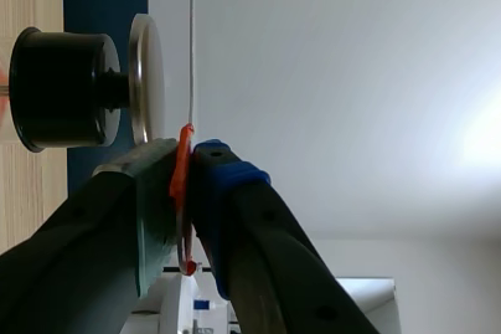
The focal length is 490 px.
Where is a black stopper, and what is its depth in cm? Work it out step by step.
Pixel: (67, 87)
Edges: (68, 34), (68, 147)
Size in the image = 147 − 34 = 113 px
Physical size ≈ 3.4 cm
Depth = focal length × physical size / size in the image = 490 × 3.4 / 113 = 14.7 cm
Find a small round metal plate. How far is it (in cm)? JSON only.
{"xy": [146, 78], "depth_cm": 13.6}
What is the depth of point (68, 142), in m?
0.150
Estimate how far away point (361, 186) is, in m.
2.045
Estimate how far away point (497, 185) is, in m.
2.005
